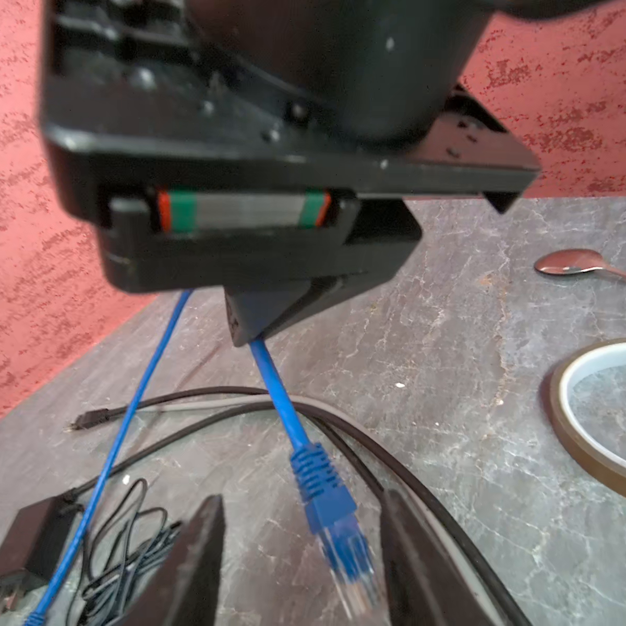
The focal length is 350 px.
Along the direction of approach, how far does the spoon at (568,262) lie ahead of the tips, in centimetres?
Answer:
About 20.3 centimetres along the axis.
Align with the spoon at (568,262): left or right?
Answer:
Right.
